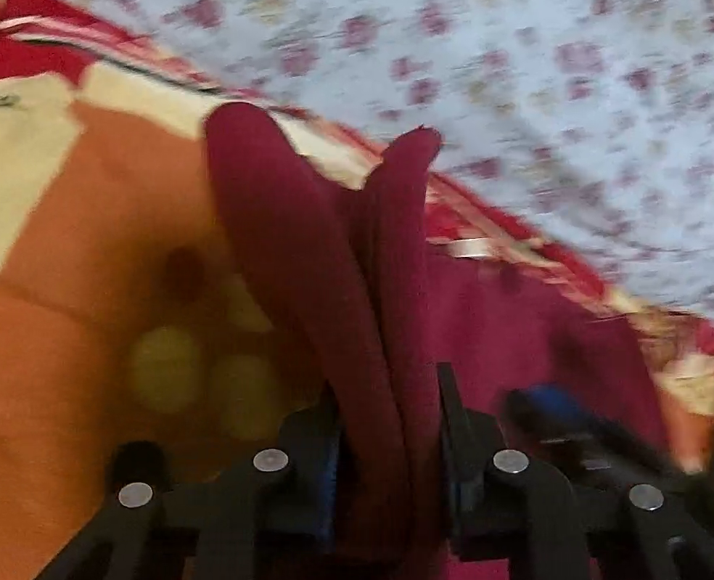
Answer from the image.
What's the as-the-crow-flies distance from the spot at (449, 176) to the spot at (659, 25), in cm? That's roughly 28.4 centimetres.
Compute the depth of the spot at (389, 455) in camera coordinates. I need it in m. Close to 0.094 metres.
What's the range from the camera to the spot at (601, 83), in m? Maybe 0.341 metres.
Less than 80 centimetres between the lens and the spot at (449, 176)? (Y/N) Y
